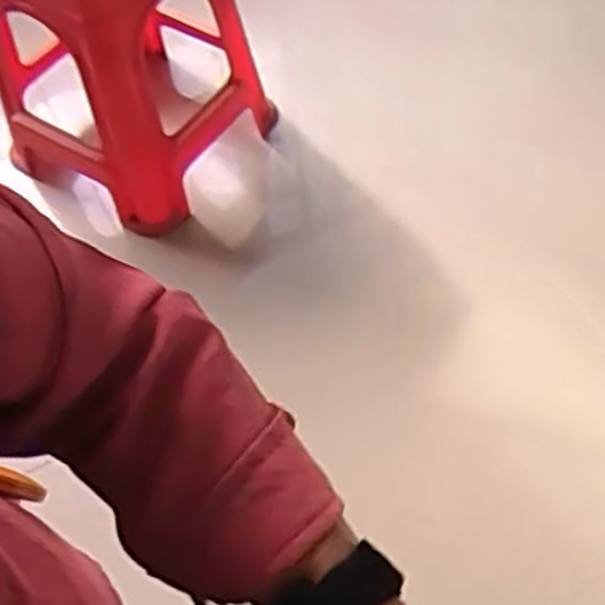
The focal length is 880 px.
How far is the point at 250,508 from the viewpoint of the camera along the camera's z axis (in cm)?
34.8

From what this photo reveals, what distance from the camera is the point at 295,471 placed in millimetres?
357

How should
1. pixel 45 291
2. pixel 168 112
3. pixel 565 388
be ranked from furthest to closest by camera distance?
pixel 168 112, pixel 565 388, pixel 45 291

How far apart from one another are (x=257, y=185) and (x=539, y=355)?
0.586 meters

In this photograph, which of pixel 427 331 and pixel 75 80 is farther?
pixel 75 80

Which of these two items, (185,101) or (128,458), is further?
(185,101)

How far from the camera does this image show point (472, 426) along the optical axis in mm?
1365

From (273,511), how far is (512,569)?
1.065 metres

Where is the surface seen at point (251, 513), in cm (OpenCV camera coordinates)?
(-1.9, 8.2, 34.8)

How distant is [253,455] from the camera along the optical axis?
0.352 metres

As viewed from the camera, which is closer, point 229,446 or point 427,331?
point 229,446

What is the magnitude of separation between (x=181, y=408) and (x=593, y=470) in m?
1.078

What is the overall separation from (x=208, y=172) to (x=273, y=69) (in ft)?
2.642

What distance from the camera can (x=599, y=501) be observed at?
1.284m

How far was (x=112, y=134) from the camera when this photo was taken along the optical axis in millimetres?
1343

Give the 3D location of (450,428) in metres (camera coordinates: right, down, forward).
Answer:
(0.233, 0.199, 1.379)

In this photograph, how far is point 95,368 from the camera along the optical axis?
34.3 cm

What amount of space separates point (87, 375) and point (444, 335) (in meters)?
1.093

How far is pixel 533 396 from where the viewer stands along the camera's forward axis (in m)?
1.337

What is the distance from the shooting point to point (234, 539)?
1.161 feet

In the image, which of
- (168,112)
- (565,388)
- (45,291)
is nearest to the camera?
(45,291)

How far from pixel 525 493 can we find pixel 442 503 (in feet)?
0.430

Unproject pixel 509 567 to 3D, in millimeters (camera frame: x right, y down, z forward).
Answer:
(311, 396, 1312)
